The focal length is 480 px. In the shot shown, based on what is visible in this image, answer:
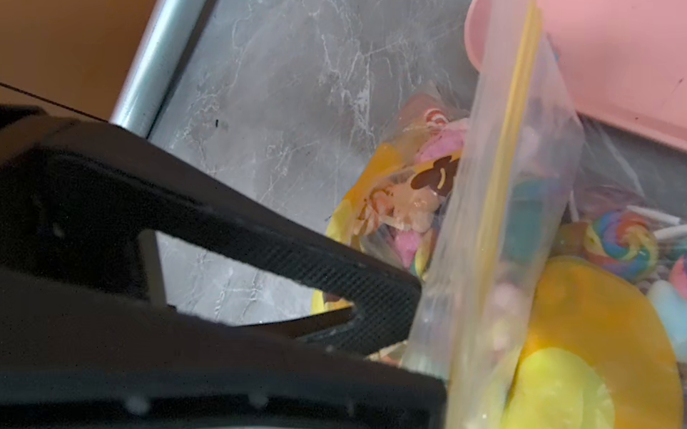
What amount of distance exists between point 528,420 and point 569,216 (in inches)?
2.97

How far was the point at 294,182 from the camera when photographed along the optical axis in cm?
32.5

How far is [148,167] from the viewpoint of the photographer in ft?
0.357

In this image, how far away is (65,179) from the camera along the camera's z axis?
106mm

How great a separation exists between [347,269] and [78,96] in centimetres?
55.8

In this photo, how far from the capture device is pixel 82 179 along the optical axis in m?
0.106

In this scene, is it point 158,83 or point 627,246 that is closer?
point 627,246

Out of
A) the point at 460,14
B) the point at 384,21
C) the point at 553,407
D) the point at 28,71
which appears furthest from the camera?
the point at 28,71

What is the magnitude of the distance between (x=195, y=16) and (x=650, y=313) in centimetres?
42.6

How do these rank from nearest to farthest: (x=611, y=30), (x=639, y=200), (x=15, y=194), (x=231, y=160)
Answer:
1. (x=15, y=194)
2. (x=639, y=200)
3. (x=611, y=30)
4. (x=231, y=160)

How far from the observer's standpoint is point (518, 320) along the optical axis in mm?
159

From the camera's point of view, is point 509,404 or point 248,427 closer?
point 248,427

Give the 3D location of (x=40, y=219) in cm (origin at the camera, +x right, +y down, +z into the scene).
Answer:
(-5.7, 0.1, 10.6)

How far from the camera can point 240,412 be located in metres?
0.075

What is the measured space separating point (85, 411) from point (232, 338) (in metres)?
0.018

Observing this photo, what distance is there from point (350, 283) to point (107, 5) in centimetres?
54.4

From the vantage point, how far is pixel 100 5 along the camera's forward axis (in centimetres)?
54.8

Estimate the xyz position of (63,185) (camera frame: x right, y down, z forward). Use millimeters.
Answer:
(-54, -5, 107)

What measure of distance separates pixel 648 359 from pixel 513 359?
0.143 ft

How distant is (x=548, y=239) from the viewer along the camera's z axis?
16.9cm

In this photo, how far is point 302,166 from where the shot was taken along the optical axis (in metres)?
0.323

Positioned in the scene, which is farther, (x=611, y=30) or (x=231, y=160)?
(x=231, y=160)

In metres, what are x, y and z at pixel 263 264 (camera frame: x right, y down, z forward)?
(-0.016, 0.010, 0.111)
